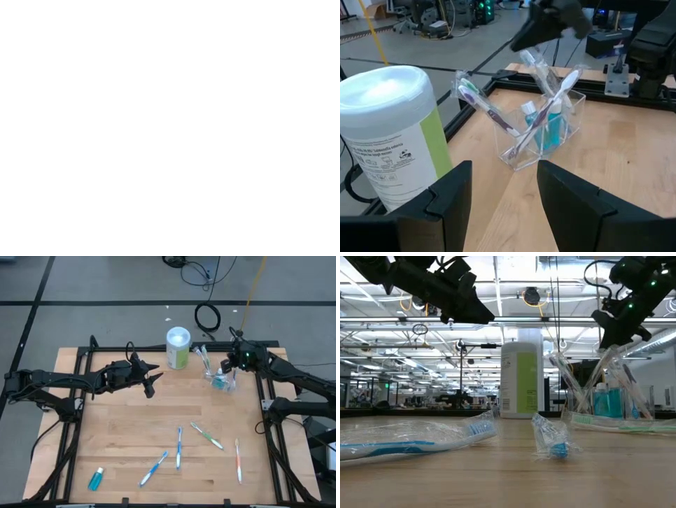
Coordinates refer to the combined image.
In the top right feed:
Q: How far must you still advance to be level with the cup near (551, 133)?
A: 287 mm
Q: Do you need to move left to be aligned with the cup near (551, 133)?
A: Nope
